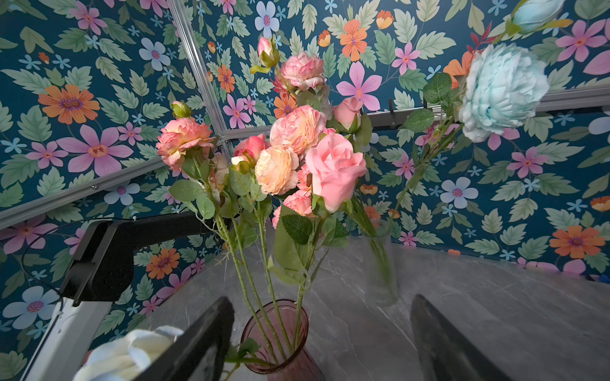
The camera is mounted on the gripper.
The TCP must translate sideways to align with the pale blue-white peony located at column 507, row 86, by 161 mm right.
The gap between the jaw tips and the pink rose located at column 335, row 165 is about 104 mm.
In the left-right direction, the vase located at column 299, row 368 is displaced from the claw by 23 mm left.
